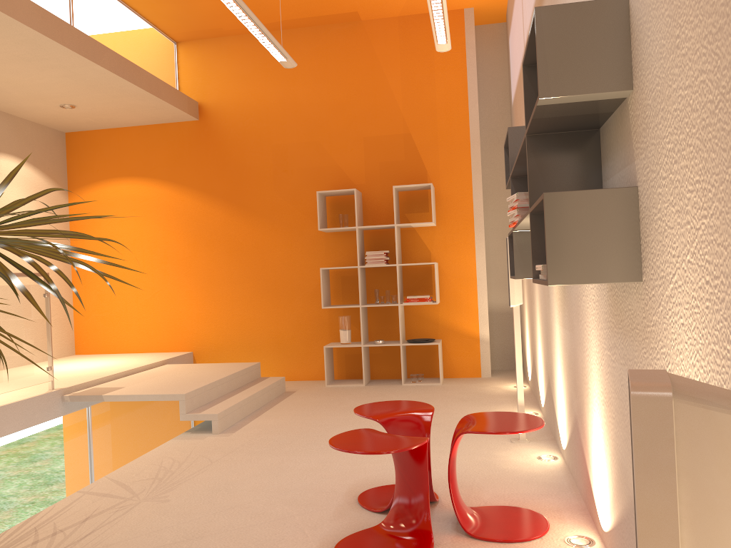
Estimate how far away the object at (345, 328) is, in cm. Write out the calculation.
Endpoints: (344, 315), (345, 343)
True size: about 29.0 cm
Size in the image = sqrt((345 - 344)^2 + (343 - 315)^2) = 28 px
Focal length: about 630 px
Depth = focal length * true size / size in the image = 630 * 29.0 / 28 = 652.5 cm
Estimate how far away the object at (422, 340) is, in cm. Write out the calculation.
Endpoints: (406, 341), (435, 340)
True size: about 29.0 cm
Size in the image = sqrt((435 - 406)^2 + (341 - 340)^2) = 29 px
Depth = focal length * true size / size in the image = 630 * 29.0 / 29 = 630.0 cm
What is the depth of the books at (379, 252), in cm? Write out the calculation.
Endpoints: (365, 253), (389, 251)
True size: about 24.7 cm
Size in the image = sqrt((389 - 365)^2 + (253 - 251)^2) = 24 px
Depth = focal length * true size / size in the image = 630 * 24.7 / 24 = 648.4 cm
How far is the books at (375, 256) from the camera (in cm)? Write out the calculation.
Endpoints: (366, 256), (388, 256)
True size: about 22.8 cm
Size in the image = 388 - 366 = 22 px
Depth = focal length * true size / size in the image = 630 * 22.8 / 22 = 652.9 cm
